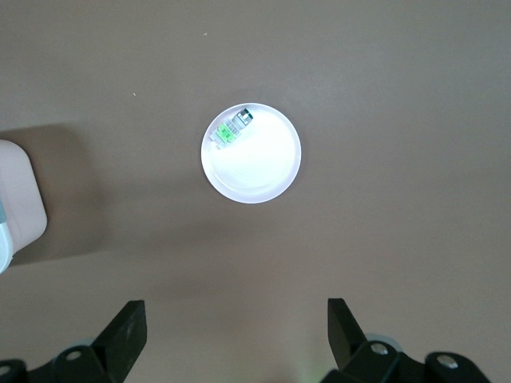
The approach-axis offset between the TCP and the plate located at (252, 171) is 43.6 centimeters.
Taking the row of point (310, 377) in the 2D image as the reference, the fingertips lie above it.
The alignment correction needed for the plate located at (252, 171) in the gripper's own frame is 0.6 centimeters to the right and 5.1 centimeters up.
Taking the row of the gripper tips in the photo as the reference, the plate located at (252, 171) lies above it.
